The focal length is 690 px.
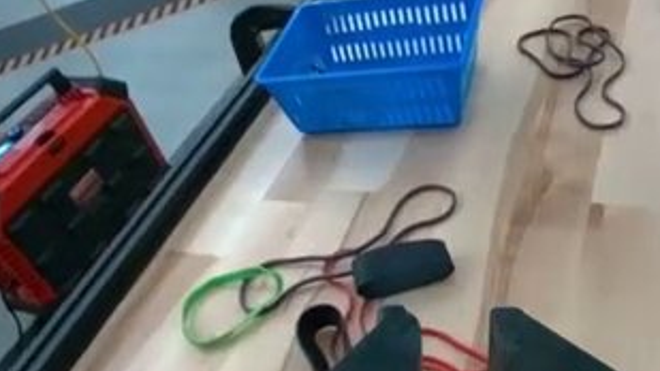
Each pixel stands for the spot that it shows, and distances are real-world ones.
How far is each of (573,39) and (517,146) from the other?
0.436 ft

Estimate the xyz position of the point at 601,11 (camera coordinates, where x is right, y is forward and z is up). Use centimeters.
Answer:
(21.9, 54.3, 14.0)

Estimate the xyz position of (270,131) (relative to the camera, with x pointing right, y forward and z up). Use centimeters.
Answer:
(-4.5, 54.7, 4.2)

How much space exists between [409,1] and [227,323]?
287 millimetres

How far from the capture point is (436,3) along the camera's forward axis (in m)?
0.532

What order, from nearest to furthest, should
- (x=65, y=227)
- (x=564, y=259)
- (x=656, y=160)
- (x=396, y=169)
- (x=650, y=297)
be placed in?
(x=650, y=297), (x=564, y=259), (x=656, y=160), (x=396, y=169), (x=65, y=227)

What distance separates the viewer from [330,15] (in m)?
0.570

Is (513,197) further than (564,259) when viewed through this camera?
Yes

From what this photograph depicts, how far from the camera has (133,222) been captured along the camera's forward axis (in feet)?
1.575

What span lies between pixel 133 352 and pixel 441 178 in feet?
0.712

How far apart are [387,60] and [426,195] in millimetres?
168

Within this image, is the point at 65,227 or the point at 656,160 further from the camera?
the point at 65,227

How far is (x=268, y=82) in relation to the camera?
491 mm

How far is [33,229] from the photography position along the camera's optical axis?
1.605 metres

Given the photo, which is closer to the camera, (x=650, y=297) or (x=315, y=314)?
(x=650, y=297)

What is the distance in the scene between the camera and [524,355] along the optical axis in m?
0.084

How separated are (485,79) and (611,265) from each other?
20.6 cm

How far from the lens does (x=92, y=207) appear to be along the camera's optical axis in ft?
5.717

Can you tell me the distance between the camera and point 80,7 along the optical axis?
11.077ft

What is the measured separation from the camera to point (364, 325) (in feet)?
1.231

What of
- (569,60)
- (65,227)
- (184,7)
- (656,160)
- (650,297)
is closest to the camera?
(650,297)

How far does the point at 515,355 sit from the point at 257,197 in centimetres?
41.2

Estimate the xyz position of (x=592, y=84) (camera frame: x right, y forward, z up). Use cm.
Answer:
(18.7, 47.8, 7.2)
